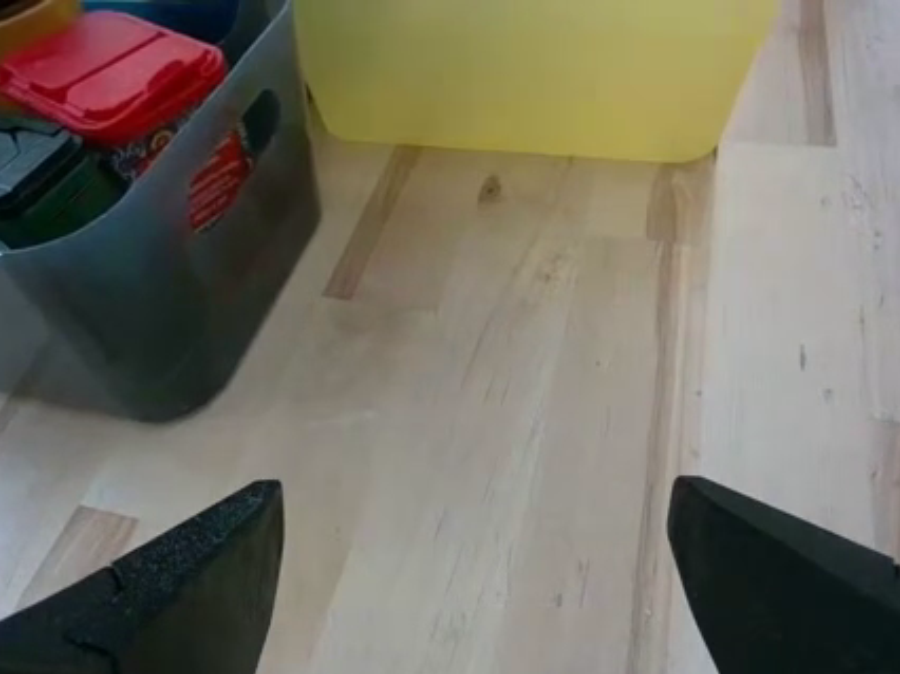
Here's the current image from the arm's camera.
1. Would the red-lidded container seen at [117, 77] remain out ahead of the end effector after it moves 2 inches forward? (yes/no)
Yes.
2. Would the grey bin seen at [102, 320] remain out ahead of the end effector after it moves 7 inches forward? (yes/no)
No.
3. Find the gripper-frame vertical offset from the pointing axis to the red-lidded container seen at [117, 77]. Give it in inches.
Up: 2.8 inches.
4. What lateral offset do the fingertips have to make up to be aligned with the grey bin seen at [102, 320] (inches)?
Left: 3.7 inches.
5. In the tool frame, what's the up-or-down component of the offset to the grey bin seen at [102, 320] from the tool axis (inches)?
Up: 0.4 inches.
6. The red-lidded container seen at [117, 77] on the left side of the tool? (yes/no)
Yes.
